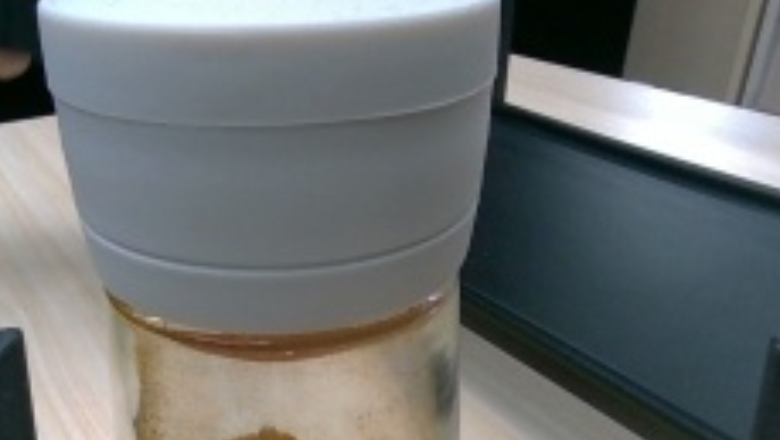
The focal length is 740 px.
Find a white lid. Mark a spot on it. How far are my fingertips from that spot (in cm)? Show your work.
Where the fingertips would meet: at (374, 346), depth ≈ 11.2 cm
White lid: at (270, 83), depth ≈ 8.2 cm
Ahead = object depth - fingertip depth = 8.2 - 11.2 = -3.0 cm
Right of the fingertips ≈ -1.4 cm
Down from the fingertips ≈ -3.1 cm
Total distance = √(ahead² + right² + down²) = √((-3.0)² + (-1.4)² + (-3.1)²) = 4.5 cm
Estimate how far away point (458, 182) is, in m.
0.099
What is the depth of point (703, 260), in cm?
33.5
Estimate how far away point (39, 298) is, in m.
0.332
